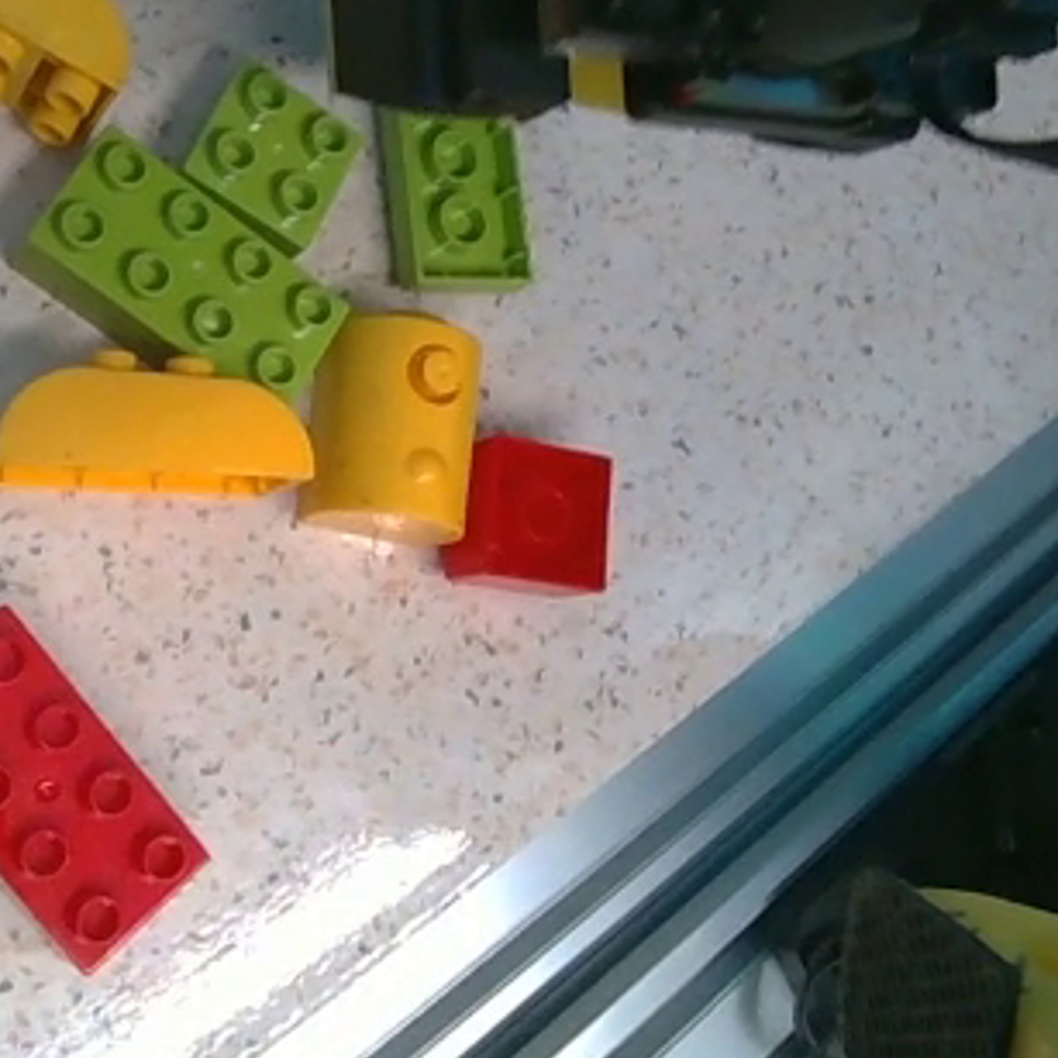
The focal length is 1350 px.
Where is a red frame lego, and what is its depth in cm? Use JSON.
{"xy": [539, 497], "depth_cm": 30.1}
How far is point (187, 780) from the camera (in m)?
0.279
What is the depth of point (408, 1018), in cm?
29.4
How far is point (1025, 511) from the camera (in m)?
0.422
